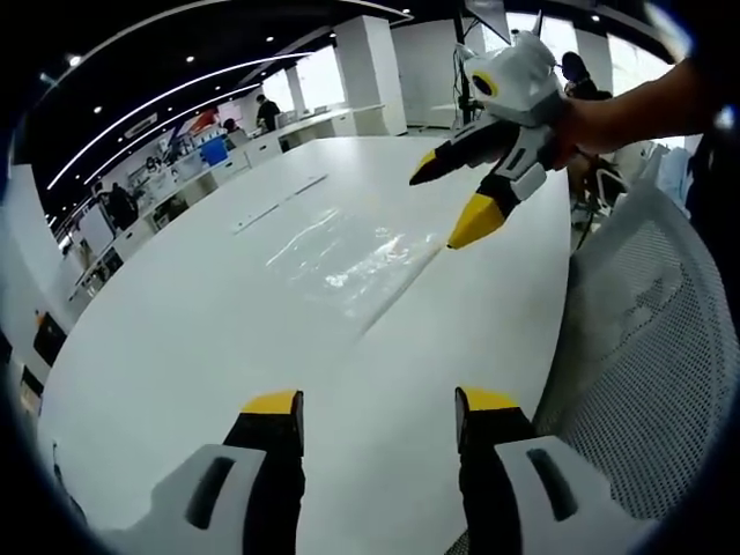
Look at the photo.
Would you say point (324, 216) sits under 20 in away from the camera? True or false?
true
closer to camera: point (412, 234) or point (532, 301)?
point (532, 301)
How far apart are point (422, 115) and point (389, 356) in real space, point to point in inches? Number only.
179.9
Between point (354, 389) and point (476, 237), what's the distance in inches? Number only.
6.3
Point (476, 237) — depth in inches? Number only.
7.0
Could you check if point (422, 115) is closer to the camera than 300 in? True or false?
true
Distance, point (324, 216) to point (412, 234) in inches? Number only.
7.0
